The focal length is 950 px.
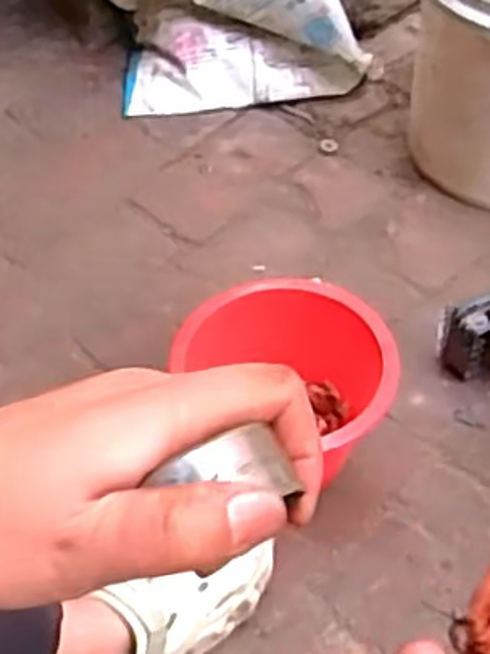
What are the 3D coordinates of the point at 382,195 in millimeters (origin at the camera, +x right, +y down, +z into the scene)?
(152, -145, 1055)

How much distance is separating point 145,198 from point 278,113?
203 millimetres

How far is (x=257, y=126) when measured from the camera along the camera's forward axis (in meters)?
1.134

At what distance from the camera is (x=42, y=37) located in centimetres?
125.7

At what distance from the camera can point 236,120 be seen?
3.729 feet

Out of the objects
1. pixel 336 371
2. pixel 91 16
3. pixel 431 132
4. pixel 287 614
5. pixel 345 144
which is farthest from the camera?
pixel 91 16

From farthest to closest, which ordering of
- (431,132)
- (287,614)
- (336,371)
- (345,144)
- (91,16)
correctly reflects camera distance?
(91,16) → (345,144) → (431,132) → (336,371) → (287,614)

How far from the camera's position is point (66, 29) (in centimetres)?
125.8

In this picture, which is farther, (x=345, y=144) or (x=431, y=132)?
(x=345, y=144)

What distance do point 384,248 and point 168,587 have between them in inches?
18.59

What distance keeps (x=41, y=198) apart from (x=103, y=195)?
7.4 cm

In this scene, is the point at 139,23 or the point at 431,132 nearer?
the point at 431,132

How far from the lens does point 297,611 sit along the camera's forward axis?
30.34 inches

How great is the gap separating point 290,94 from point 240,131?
0.076 metres

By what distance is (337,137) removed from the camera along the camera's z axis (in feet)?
3.661

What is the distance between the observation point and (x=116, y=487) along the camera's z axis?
0.251 meters

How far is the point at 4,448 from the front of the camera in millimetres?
262

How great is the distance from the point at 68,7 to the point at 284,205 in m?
0.426

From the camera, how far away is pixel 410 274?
3.244 ft

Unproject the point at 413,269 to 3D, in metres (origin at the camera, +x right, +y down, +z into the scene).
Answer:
(0.175, -0.059, 0.993)

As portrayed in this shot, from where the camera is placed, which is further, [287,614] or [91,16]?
[91,16]

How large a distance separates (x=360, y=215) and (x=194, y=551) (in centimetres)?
83.5

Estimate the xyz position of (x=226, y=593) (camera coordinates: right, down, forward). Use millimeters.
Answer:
(-14, 202, 719)
